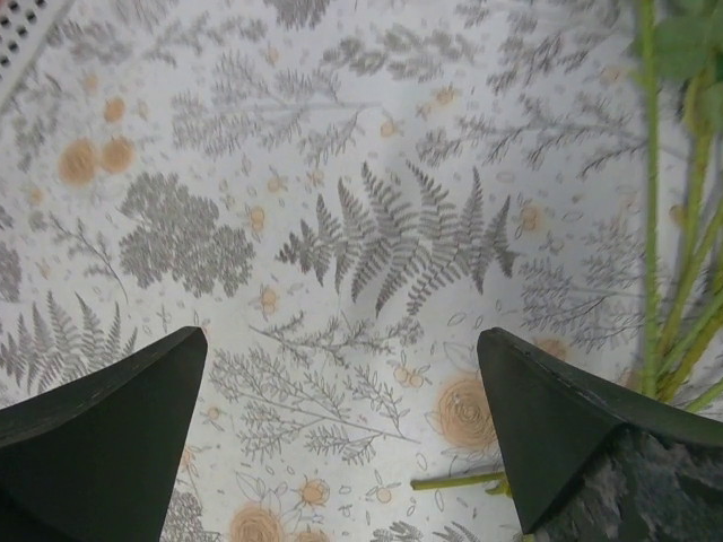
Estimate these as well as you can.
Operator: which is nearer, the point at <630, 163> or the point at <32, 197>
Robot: the point at <630, 163>
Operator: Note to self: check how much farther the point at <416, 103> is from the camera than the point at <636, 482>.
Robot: 25.0 cm
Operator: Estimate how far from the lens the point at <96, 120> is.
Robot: 39.5 cm
